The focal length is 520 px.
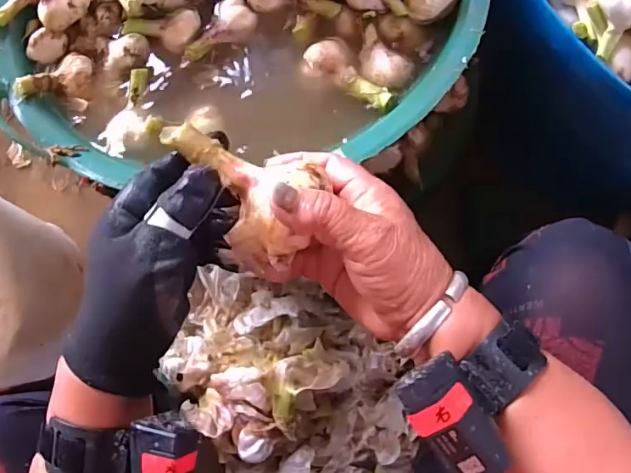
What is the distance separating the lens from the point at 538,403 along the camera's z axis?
249 mm

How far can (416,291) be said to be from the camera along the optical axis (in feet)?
0.884

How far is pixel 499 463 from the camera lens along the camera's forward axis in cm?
22.6

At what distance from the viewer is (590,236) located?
1.038ft

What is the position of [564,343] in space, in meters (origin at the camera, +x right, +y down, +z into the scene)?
(0.153, 0.064, 0.287)

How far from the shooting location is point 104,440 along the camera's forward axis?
26.0cm

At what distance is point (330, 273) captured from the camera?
1.076ft

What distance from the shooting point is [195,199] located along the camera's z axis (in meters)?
0.276

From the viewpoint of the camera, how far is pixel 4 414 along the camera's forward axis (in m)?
0.347

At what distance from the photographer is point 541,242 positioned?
1.100 ft
